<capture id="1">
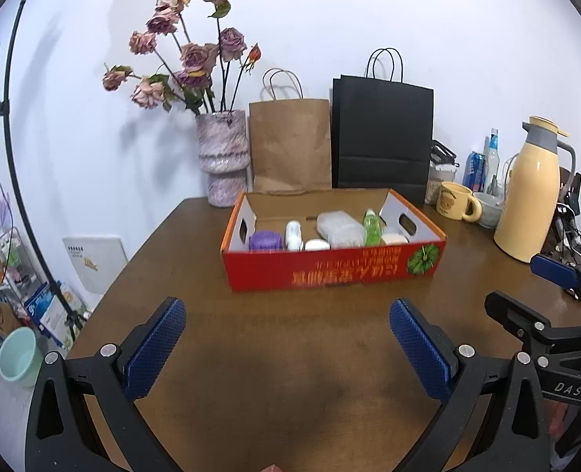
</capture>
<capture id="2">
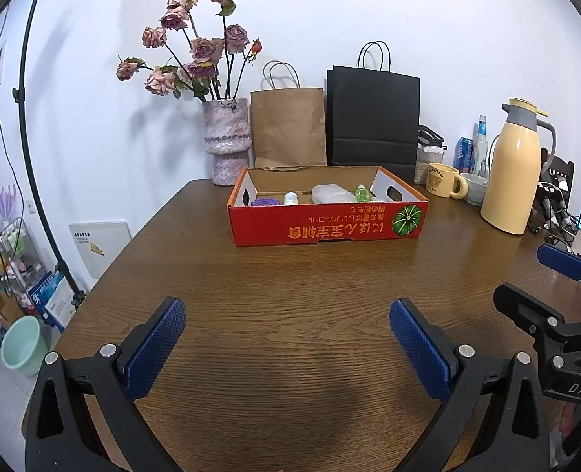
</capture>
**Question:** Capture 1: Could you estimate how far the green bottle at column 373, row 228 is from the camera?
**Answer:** about 42.5 cm

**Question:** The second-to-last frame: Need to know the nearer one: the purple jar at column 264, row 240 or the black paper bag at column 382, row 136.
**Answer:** the purple jar

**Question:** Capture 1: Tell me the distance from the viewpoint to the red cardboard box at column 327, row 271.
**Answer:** about 31.7 cm

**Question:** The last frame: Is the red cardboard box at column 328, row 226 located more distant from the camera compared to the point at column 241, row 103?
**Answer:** nope

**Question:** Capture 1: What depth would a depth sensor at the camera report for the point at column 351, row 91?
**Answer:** about 46.8 cm

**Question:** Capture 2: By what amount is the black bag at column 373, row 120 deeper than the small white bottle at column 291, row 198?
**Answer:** about 8.2 cm

